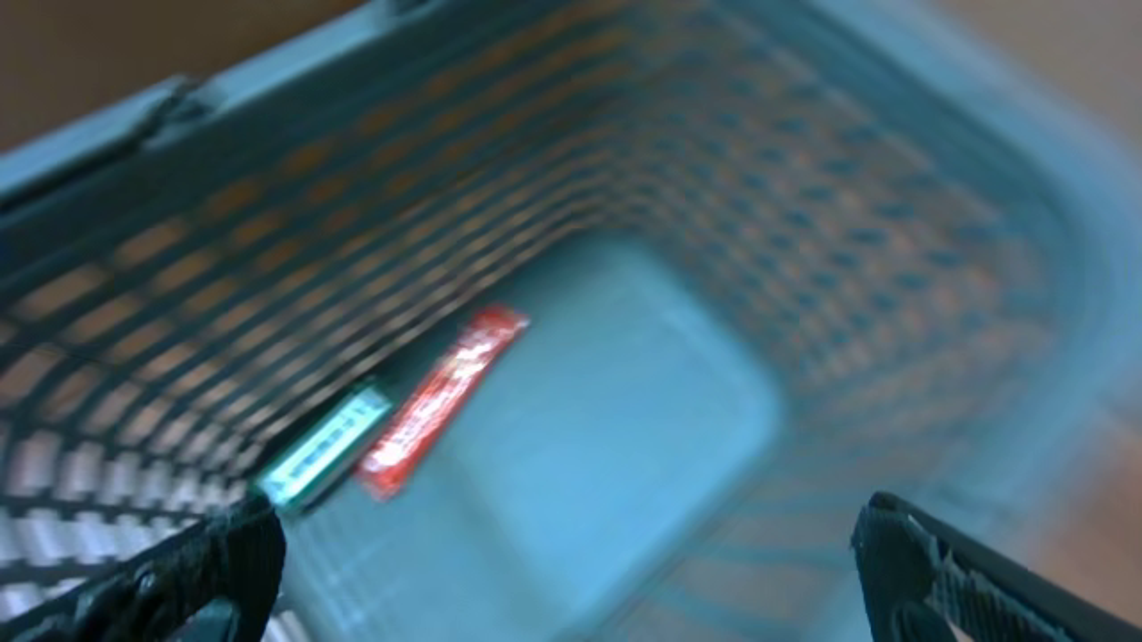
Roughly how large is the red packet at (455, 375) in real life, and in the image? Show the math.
Actual span: about 16.6 cm
Edges: (369, 489), (507, 309)
Span in the image = sqrt((507 - 369)^2 + (489 - 309)^2) = 227 px
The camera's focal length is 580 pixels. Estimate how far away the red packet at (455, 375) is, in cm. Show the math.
Depth = focal length * actual span / span in the image = 580 * 16.6 / 227 = 42.4 cm
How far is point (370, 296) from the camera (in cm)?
34.5
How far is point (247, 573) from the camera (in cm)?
8.5
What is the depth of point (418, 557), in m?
0.388
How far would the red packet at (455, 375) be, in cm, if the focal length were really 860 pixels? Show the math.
Depth = focal length * actual span / span in the image = 860 * 16.6 / 227 = 62.9 cm
